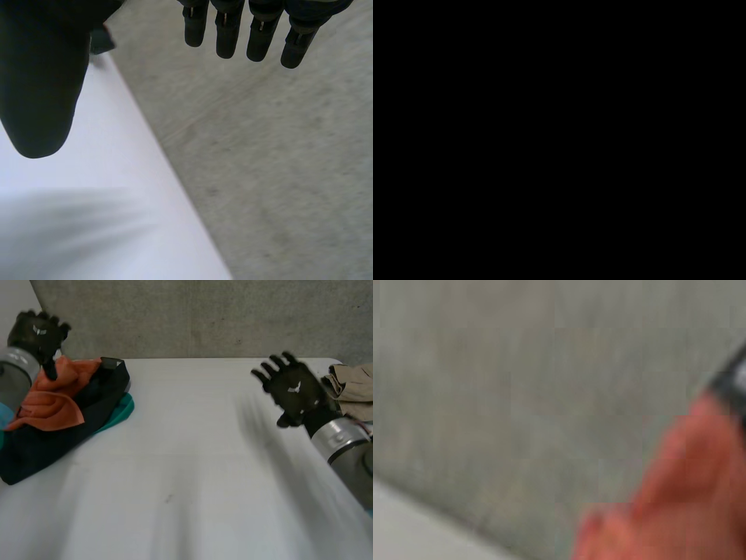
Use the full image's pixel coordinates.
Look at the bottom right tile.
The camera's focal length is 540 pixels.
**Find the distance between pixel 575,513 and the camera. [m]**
Pixel 575,513 sits about 0.623 metres away.

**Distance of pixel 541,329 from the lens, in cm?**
Its depth is about 56.4 centimetres.

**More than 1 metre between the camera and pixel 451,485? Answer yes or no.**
no

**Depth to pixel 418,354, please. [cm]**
Its depth is about 55.2 centimetres.

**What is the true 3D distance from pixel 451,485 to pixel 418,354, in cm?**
About 14.9 centimetres.

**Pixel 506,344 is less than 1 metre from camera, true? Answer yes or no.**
yes

